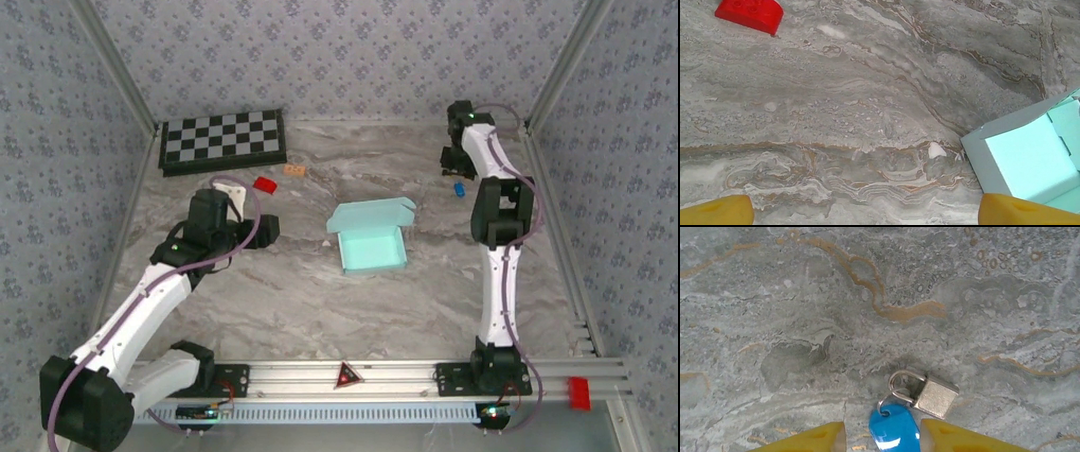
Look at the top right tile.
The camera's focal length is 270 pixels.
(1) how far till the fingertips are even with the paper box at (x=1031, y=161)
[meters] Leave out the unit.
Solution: 0.199
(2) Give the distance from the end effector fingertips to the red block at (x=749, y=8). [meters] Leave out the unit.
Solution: 0.257
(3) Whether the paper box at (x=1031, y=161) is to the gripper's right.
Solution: yes
